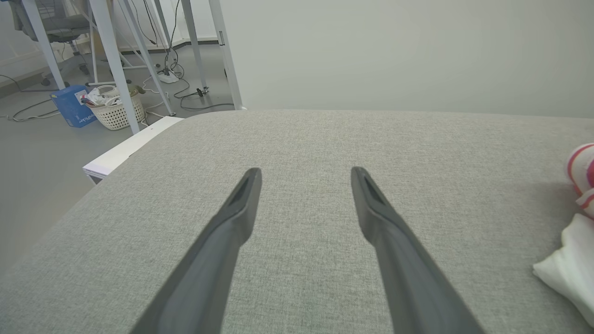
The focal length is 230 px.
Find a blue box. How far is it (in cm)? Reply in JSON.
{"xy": [72, 107], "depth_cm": 119.7}
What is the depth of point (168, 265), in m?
0.18
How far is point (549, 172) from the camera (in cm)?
22.7
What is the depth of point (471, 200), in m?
0.21
